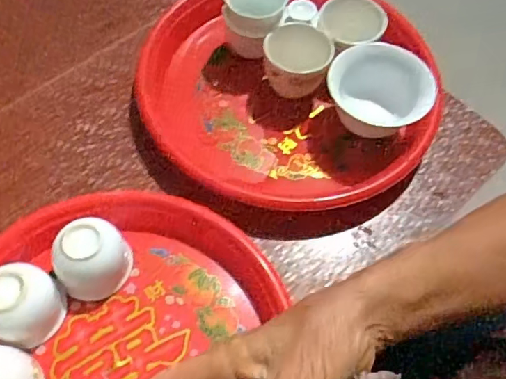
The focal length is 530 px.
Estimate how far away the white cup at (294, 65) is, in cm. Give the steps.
Endpoints: (296, 22), (296, 99)
Real size ≈ 6.6 cm
Size in the image = 99 - 22 = 77 px
Distance from the camera = focal length · real size / size in the image = 530 · 6.6 / 77 = 45.4 cm
